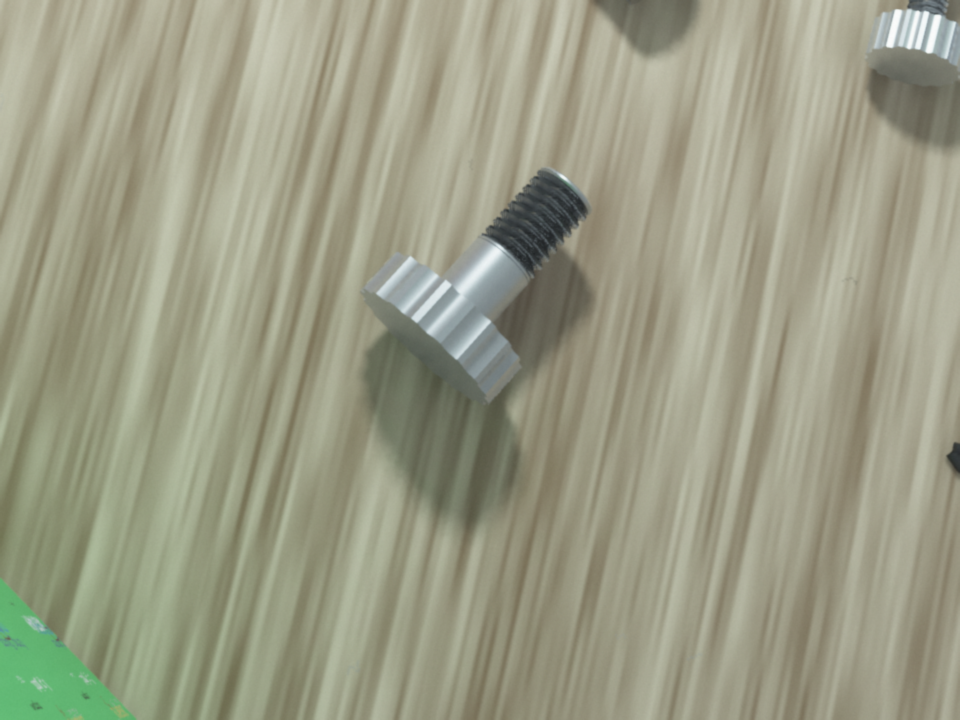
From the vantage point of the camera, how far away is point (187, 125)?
542 mm

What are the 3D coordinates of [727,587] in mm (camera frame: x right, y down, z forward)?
(72, 66, 534)

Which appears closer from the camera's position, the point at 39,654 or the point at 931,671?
the point at 39,654

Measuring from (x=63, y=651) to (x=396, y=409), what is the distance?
115 millimetres

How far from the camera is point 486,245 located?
1.678ft

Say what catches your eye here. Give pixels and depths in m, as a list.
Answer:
- bolt (477, 288): 0.507 m

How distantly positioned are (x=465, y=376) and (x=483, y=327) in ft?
0.06

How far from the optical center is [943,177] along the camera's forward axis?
1.834ft

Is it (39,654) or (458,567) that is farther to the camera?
(458,567)

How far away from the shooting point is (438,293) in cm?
49.2

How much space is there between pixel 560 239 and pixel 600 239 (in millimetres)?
32

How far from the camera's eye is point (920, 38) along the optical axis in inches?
21.06

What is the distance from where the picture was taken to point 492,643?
0.53m

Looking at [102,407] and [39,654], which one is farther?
[102,407]

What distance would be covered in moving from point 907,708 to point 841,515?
58 mm

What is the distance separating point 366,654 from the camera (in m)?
0.52

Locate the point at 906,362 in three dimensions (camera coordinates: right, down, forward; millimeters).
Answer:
(127, 1, 549)

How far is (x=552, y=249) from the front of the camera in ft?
1.71
